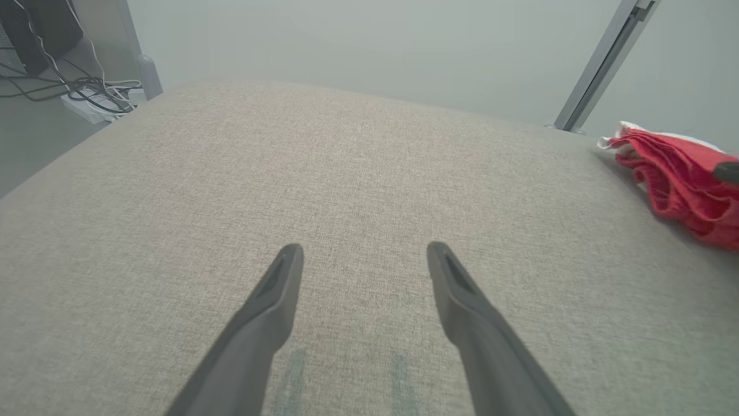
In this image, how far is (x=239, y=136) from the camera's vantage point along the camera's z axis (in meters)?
0.278

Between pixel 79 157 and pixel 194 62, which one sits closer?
pixel 79 157

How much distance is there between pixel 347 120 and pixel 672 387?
0.311 metres

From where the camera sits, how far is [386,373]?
138mm

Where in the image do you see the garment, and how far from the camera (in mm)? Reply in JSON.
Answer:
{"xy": [676, 172], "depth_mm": 239}

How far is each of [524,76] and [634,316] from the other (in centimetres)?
62.9

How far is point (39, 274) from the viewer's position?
161 mm

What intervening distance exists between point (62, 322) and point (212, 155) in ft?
0.490

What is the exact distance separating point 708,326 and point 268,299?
0.849 feet

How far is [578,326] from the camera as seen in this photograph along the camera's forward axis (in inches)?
6.49

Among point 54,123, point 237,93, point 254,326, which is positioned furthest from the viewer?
point 54,123

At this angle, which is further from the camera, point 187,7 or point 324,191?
point 187,7

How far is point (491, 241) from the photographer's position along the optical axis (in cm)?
20.5

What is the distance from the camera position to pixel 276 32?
2.217 feet

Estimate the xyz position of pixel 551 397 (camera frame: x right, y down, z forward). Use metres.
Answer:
(0.034, 0.035, 0.054)

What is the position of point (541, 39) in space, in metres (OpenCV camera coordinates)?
(0.341, -0.335, 0.626)

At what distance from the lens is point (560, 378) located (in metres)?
0.143

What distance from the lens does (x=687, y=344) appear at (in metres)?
0.164
